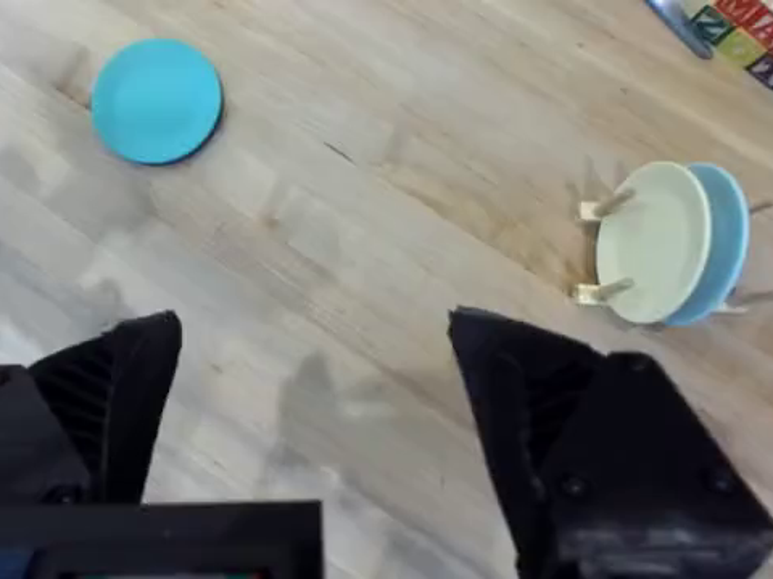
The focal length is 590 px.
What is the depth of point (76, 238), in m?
0.512
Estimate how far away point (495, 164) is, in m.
0.498
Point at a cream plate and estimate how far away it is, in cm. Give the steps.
Location: (651, 242)
Edges: (618, 314), (690, 170)
Size in pixels = √((690 − 618)² + (314 − 170)²) = 161 px
Physical size ≈ 11.5 cm
Depth = focal length × physical size / size in pixels = 590 × 11.5 / 161 = 42.1 cm
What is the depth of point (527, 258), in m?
0.486
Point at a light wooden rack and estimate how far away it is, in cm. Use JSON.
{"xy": [590, 295], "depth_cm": 46.4}
